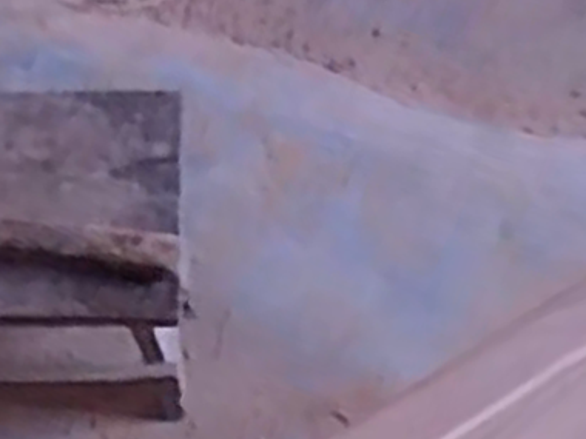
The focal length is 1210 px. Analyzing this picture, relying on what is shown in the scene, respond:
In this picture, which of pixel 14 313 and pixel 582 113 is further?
pixel 582 113

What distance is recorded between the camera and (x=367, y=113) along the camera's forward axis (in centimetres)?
149.4

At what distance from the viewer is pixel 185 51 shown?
1.518 m

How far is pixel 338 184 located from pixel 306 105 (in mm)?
136

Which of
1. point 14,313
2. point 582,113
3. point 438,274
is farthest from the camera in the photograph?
point 582,113

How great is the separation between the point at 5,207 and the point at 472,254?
55.3 centimetres

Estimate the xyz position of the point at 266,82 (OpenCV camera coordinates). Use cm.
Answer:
(-3.3, -17.0, 149.1)

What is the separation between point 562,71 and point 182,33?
487 millimetres

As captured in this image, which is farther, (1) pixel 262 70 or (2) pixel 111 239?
(1) pixel 262 70

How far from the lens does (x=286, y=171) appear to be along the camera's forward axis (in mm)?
1378

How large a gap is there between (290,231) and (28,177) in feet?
1.263

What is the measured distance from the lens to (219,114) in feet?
4.602

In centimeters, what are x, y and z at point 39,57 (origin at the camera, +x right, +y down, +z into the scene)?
(-31.0, -19.8, 145.6)

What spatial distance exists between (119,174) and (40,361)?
284 millimetres

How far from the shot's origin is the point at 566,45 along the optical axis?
1587mm

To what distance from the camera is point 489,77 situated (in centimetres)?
155.3

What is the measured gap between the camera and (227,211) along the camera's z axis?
1.340 meters

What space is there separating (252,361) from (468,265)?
262 millimetres

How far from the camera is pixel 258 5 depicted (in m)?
1.620

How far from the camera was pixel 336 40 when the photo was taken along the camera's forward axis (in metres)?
1.582

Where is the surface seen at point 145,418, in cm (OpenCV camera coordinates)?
(-14.8, 19.9, 121.2)

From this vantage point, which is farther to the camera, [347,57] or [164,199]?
[347,57]

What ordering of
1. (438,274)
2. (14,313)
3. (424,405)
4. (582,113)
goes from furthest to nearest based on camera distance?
(582,113) > (438,274) > (14,313) > (424,405)
